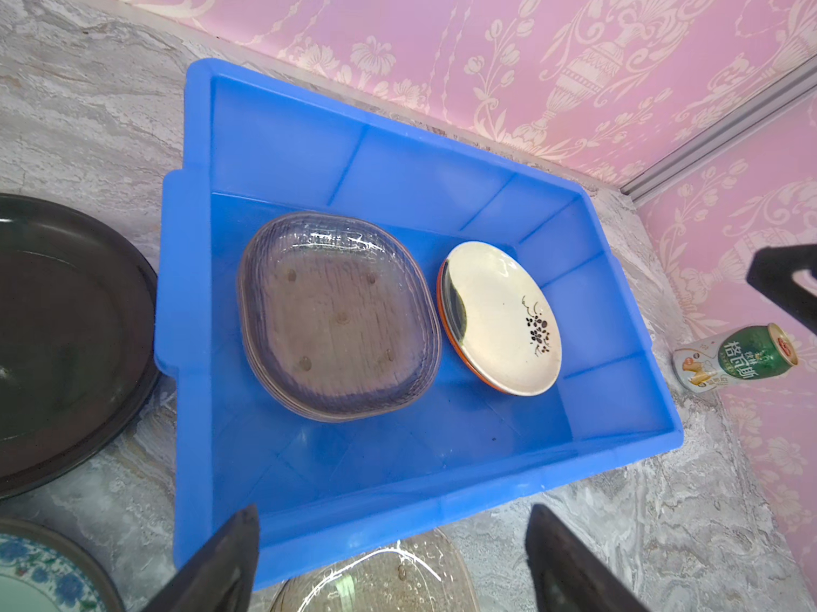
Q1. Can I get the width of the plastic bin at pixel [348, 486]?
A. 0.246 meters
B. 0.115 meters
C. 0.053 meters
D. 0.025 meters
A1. A

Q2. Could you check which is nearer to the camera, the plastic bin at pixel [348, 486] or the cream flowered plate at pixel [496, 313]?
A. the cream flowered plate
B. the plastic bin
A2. B

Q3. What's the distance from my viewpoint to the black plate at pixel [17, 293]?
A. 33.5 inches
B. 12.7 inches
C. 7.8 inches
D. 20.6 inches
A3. C

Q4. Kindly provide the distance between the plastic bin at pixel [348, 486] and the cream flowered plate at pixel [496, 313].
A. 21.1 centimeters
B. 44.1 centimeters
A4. A

